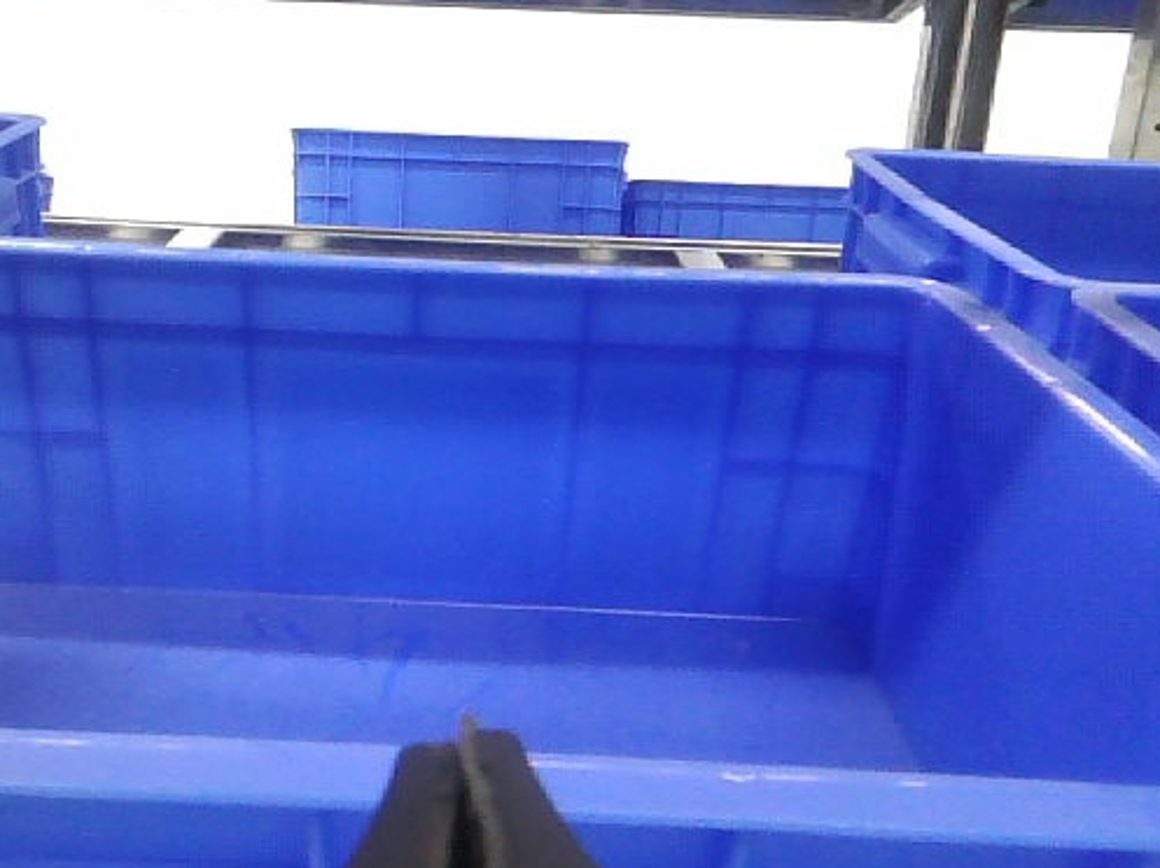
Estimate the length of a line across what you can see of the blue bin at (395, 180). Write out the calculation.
Real span ≈ 42.3 cm
Edge pixels: (295, 176), (622, 189)
Apparent span = √((622 - 295)² + (189 - 176)²) = 327 px
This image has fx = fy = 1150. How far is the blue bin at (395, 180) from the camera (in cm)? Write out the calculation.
Depth = focal length · real span / apparent span = 1150 · 42.3 / 327 = 148.8 cm
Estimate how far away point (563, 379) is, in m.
0.479
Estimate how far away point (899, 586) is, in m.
0.471
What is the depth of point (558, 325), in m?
0.469
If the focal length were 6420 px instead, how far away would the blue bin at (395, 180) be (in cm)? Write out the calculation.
Depth = focal length · real span / apparent span = 6420 · 42.3 / 327 = 830.5 cm
